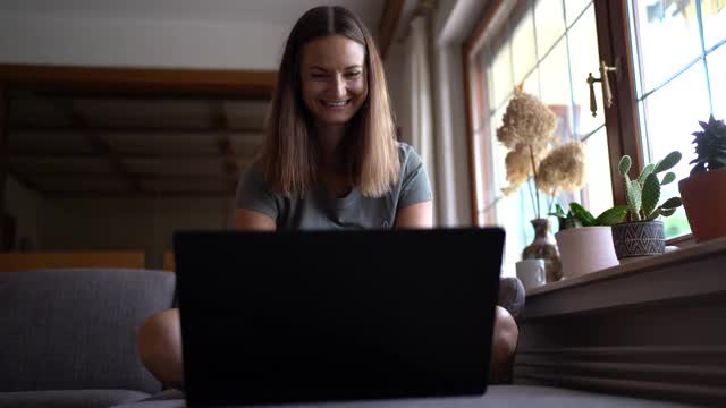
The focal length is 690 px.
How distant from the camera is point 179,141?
20.4 ft

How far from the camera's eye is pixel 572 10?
2.18 meters

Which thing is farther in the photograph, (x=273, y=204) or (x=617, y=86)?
(x=617, y=86)

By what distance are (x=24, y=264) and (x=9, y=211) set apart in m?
3.73

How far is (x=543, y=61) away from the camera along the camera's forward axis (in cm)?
241

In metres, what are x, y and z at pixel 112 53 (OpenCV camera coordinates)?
(-1.38, -0.83, 3.79)

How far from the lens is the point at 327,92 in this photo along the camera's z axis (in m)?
1.32

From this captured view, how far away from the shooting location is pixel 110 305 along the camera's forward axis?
6.25ft

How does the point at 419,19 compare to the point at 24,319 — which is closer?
the point at 24,319

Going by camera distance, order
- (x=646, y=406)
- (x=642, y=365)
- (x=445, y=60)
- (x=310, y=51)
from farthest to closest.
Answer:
(x=445, y=60) > (x=310, y=51) > (x=642, y=365) > (x=646, y=406)

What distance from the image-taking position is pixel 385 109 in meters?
1.38

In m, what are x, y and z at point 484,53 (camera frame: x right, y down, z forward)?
(0.56, -0.69, 3.13)

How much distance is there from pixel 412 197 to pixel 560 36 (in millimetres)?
1167

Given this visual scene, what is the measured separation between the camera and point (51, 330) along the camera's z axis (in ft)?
6.13

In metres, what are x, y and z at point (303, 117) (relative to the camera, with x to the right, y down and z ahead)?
(-0.12, -0.18, 1.39)

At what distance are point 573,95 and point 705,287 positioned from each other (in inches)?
56.8

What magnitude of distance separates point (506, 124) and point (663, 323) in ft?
3.64

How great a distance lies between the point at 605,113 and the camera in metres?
1.88

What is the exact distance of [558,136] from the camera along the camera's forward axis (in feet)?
7.26

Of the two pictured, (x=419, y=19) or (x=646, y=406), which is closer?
(x=646, y=406)

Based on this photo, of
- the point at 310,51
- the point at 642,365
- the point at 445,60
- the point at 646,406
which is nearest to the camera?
the point at 646,406

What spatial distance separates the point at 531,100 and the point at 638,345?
41.5 inches

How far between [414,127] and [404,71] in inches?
19.6
